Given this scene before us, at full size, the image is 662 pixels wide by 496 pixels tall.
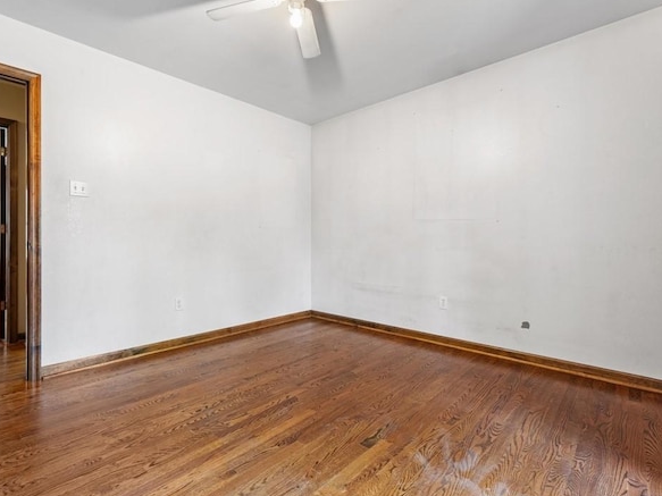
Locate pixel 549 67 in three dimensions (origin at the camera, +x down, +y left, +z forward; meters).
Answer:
(-1.39, -1.68, 2.72)

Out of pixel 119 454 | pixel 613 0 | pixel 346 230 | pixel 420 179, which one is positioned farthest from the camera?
pixel 346 230

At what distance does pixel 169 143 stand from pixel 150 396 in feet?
6.99

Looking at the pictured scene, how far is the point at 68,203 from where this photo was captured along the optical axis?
2.55 meters

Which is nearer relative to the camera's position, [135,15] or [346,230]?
[135,15]

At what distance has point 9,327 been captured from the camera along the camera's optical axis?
3.24m

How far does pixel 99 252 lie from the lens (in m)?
2.71

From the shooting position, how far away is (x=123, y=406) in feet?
6.62

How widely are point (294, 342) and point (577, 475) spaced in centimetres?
234

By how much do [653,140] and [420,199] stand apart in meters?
1.69

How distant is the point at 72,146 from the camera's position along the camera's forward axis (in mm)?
2548

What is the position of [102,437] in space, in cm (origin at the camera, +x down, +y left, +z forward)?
(94, 114, 170)

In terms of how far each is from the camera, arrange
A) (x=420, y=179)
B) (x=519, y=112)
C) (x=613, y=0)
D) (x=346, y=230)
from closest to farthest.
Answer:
(x=613, y=0) → (x=519, y=112) → (x=420, y=179) → (x=346, y=230)

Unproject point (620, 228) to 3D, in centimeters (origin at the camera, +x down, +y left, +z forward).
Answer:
(-13, -199, 245)

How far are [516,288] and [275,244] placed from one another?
2.51 meters

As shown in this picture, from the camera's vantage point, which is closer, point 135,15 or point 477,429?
point 477,429

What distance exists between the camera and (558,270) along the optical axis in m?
2.71

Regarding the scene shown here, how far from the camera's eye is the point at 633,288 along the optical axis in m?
2.42

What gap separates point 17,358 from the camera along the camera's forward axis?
2804 millimetres

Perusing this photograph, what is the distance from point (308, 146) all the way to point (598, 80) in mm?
2940

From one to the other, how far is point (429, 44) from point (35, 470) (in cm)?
340

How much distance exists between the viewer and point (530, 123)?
2.82m

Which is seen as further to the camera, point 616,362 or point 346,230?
point 346,230
